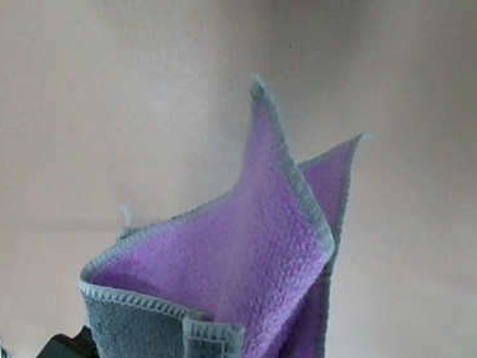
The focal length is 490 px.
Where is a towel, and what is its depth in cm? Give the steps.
Position in the image: (206, 301)
Edges: (108, 250), (328, 285)
Span in pixels = sqrt((328 - 108)^2 + (285 - 250)^2) = 223 px
Physical span ≈ 8.3 cm
Depth = focal length * physical span / span in pixels = 490 * 8.3 / 223 = 18.2 cm
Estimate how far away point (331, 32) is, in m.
0.457
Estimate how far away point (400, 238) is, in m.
0.717
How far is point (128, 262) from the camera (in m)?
0.179
